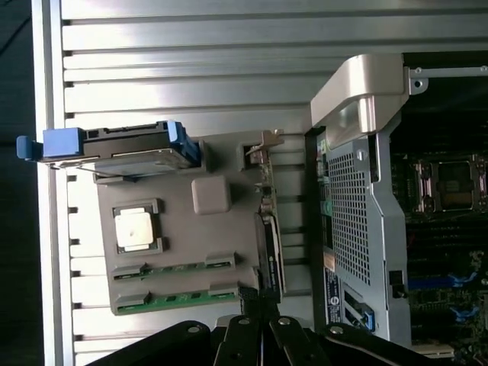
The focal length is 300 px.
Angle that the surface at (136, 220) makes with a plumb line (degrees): 86
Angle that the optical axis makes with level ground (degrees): 85
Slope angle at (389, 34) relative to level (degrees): 0
